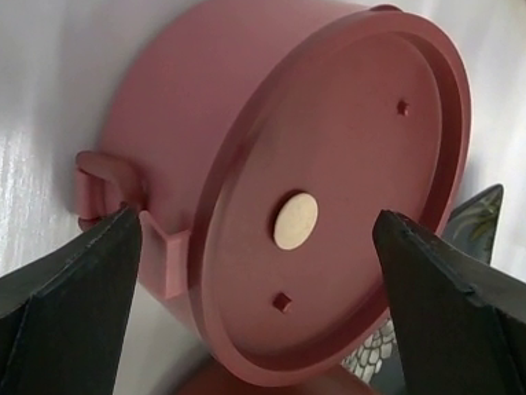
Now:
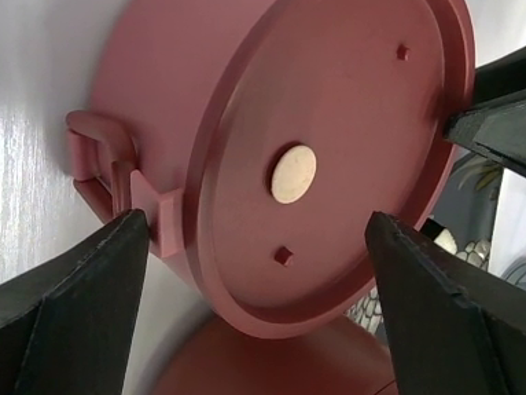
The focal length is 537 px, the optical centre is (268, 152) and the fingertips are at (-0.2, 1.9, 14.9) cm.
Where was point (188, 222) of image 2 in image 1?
[193, 264]
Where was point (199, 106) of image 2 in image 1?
[211, 149]
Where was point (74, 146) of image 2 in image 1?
[82, 185]
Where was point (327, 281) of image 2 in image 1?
[324, 330]
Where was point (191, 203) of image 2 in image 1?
[197, 244]
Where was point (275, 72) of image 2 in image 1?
[283, 121]
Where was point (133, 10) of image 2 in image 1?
[146, 56]
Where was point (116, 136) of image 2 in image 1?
[125, 176]
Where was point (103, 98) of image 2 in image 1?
[113, 141]
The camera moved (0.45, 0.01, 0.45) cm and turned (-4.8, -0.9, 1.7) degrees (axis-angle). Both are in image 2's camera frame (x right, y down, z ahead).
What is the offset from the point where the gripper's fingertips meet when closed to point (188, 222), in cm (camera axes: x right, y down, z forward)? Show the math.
In image 1: (193, 264)
Lens distortion: small
Corrected for the turn = (193, 264) rotated by (4.8, 0.9, -1.7) degrees = (205, 220)
Shift in x = 205 − 188 = 17 px
Pixels from centre = 205 − 268 = -63 px
Depth = (focal length × move right − pixels from centre × move ahead) / shift = (537 × 0.45 − (-63) × 0.45) / 17 = (241.65 − (-28.35)) / 17 = 270 / 17 = 15.9 cm
Right of the camera = (x − centre x) × depth / focal length = (188 − 268) × 15.9 / 537 = -2.4 cm
Down from the camera = (y − centre y) × depth / focal length = (222 − 152) × 15.9 / 537 = 2.1 cm
Offset = (right, down, depth) − fingertips = (-2.4, 2.1, 15.9) − (-0.2, 1.9, 14.9) = (-2.2, 0.2, 1.0) cm
Between the fingers? maybe
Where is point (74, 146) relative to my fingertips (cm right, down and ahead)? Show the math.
In image 1: (82, 185)
Lens distortion: small
Corrected for the turn = (82, 185) rotated by (4.8, 0.9, -1.7) degrees = (92, 145)
Shift in x = 92 − 74 = 18 px
Pixels from centre = 92 − 268 = -176 px
Depth = (focal length × move right − pixels from centre × move ahead) / shift = (537 × 0.45 − (-176) × 0.45) / 18 = (241.65 − (-79.2)) / 18 = 320.85 / 18 = 17.8 cm
Right of the camera = (x − centre x) × depth / focal length = (74 − 268) × 17.8 / 537 = -6.4 cm
Down from the camera = (y − centre y) × depth / focal length = (146 − 152) × 17.8 / 537 = -0.2 cm
Offset = (right, down, depth) − fingertips = (-6.4, -0.2, 17.8) − (-0.2, 1.9, 14.9) = (-6.2, -2.1, 2.9) cm
Between the fingers? no
